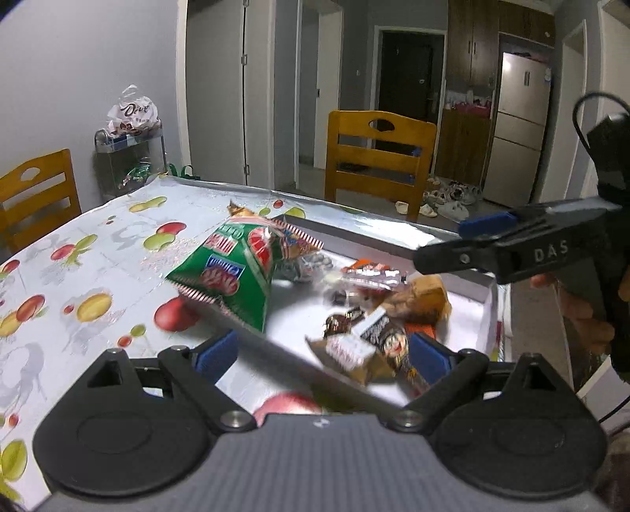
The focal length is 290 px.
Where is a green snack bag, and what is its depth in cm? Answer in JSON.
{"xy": [232, 267], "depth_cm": 24.4}
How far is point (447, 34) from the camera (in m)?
2.394
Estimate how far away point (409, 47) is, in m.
2.949
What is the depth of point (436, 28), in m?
2.584
